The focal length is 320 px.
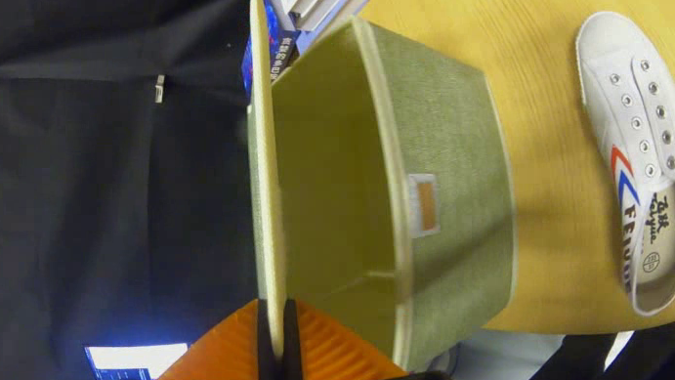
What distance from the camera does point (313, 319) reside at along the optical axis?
0.407 ft

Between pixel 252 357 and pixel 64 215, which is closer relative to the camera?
pixel 252 357

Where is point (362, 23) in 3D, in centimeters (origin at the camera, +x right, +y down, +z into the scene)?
(2.2, -12.3, 18.5)

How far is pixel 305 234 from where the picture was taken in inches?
13.95

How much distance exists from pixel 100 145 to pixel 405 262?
106.2 centimetres

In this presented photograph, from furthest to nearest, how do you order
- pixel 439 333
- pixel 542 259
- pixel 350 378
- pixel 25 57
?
1. pixel 25 57
2. pixel 542 259
3. pixel 439 333
4. pixel 350 378

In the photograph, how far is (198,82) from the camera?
1.01 metres

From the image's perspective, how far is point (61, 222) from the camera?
2.428 ft

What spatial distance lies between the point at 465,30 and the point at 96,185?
3.532 feet

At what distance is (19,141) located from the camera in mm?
658

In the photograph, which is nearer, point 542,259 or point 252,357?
point 252,357

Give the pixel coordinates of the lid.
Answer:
(261,150)

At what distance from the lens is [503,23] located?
0.27 metres

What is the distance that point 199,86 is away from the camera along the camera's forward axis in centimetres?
102.6

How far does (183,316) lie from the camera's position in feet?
3.06

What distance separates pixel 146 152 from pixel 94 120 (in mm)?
234

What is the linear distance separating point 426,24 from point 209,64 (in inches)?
35.55

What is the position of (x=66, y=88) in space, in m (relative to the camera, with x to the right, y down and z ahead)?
(-0.916, -0.400, 0.760)
